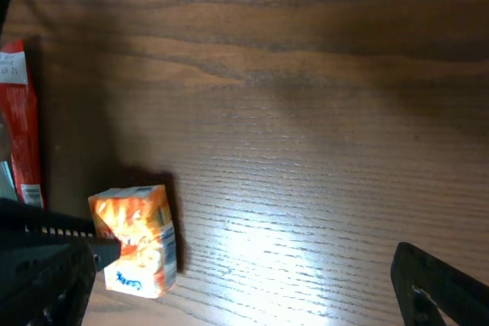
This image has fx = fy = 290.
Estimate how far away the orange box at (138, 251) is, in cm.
19.9
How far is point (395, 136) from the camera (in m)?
0.17
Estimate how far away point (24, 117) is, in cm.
23.6
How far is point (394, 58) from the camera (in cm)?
16.0
